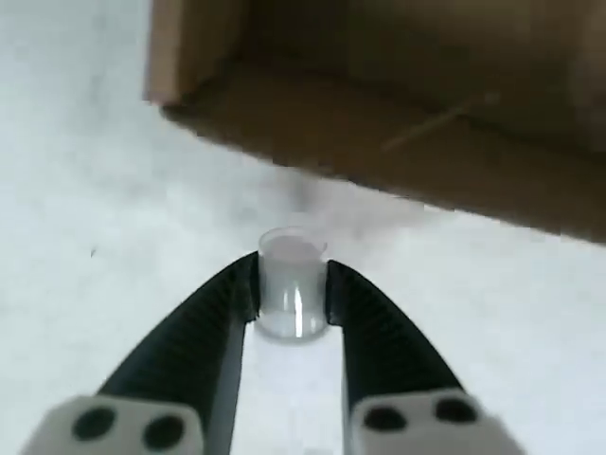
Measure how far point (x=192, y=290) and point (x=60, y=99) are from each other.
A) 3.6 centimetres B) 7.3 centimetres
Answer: B
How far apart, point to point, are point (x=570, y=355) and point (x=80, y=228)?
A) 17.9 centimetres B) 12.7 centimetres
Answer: A
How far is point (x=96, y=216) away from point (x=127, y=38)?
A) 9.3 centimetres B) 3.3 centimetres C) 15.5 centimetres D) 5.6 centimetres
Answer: D
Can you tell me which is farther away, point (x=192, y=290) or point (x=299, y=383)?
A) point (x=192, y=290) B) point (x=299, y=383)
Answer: B
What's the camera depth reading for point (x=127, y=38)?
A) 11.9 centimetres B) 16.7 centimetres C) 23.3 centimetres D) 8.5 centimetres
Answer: A
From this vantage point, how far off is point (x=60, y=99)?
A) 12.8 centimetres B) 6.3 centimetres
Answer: A
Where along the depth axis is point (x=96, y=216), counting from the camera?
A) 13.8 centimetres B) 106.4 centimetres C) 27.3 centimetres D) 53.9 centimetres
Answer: A
